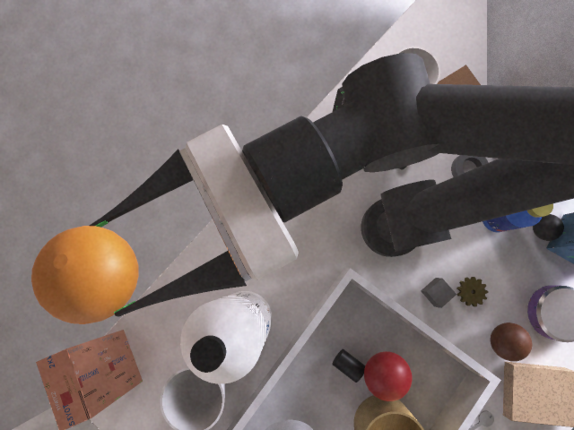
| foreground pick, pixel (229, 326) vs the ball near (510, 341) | Pixel (229, 326) |
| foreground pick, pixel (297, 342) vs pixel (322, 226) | Pixel (297, 342) |
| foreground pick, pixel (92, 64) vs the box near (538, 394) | The box near (538, 394) |
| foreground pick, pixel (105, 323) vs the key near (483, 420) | The key near (483, 420) |
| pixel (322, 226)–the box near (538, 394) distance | 41.0 cm |
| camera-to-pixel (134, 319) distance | 69.6 cm |
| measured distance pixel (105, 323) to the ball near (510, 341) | 133.4 cm |
